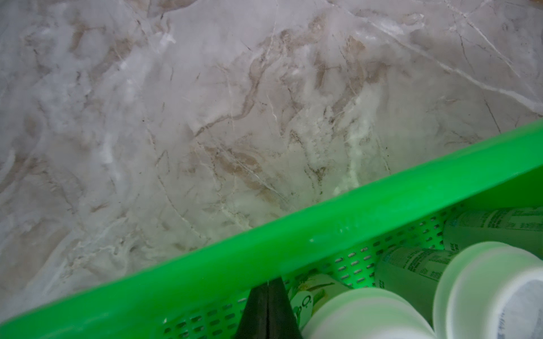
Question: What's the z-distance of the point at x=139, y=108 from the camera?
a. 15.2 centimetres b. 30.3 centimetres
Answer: a

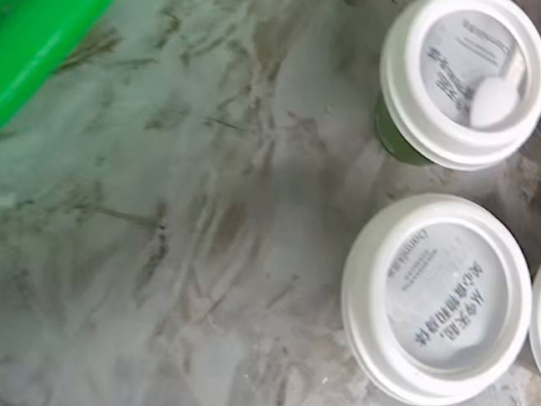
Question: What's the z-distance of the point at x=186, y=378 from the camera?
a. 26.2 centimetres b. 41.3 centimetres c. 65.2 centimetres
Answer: a

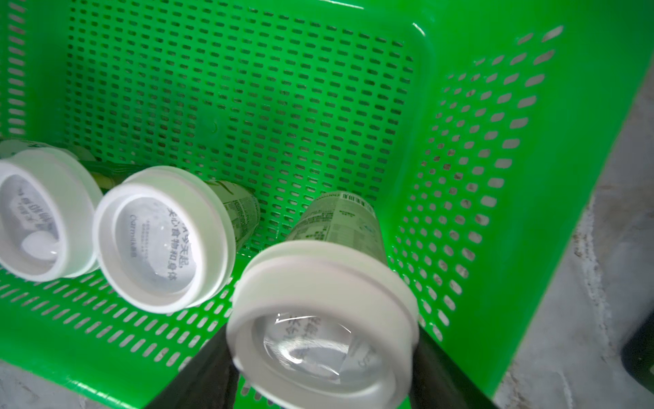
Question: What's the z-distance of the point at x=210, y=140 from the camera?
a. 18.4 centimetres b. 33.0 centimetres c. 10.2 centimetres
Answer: a

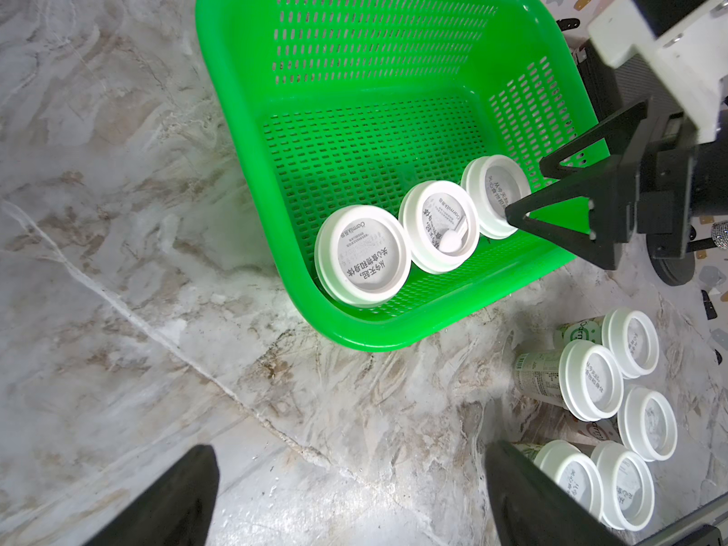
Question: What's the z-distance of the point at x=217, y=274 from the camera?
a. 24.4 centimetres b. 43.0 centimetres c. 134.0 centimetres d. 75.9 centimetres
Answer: a

